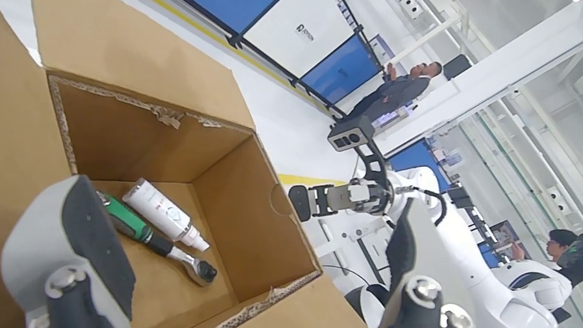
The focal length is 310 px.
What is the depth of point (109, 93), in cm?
28.5
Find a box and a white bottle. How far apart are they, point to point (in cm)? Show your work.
Box: at (122, 102), depth ≈ 30.1 cm
White bottle: at (145, 198), depth ≈ 40.6 cm
Gap across the image ≈ 9.9 cm
Depth gap = 40.6 − 30.1 = 10.5 cm
Distance = √(gap across the image² + depth gap²) = √(9.9² + 10.5²) = 14.4 cm
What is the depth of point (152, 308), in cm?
37.2
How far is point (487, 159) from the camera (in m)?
6.99
